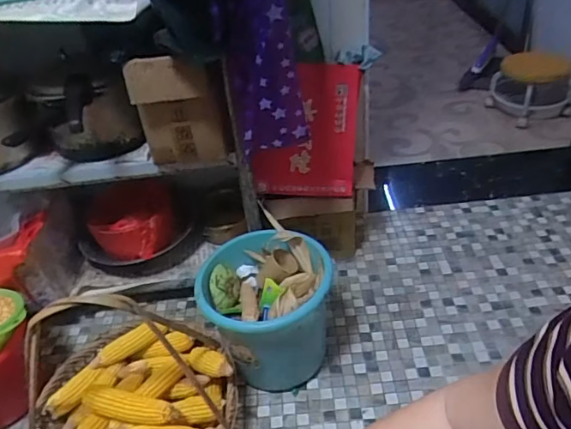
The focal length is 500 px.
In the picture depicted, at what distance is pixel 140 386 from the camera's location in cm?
107.4

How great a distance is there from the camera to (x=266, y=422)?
1103mm

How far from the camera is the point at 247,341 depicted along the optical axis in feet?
3.340

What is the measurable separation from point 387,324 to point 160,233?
0.615 meters

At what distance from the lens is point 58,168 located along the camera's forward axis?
1113 millimetres

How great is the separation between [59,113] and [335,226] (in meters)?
0.769

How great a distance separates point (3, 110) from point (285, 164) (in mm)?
630

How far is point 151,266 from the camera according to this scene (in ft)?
4.335

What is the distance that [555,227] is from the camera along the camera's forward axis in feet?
4.530

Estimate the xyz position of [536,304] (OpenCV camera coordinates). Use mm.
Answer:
(615, 220, 1223)

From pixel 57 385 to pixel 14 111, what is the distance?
1.946ft

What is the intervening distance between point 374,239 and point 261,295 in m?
0.480

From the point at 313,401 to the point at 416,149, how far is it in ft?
3.203

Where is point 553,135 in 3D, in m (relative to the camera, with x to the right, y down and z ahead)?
(0.877, -0.260, 1.634)

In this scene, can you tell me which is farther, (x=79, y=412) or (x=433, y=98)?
(x=433, y=98)

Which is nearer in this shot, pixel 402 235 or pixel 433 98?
pixel 402 235

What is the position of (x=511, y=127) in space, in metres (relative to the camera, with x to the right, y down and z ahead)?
(0.769, -0.296, 1.699)

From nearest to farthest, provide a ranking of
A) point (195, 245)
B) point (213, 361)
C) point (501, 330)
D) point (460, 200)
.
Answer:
point (213, 361), point (501, 330), point (195, 245), point (460, 200)

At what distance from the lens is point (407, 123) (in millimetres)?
1824

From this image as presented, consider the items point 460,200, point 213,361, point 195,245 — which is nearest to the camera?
point 213,361

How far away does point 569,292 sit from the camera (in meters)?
1.232

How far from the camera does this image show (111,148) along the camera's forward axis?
1.122 m

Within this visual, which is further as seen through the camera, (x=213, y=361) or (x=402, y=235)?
(x=402, y=235)
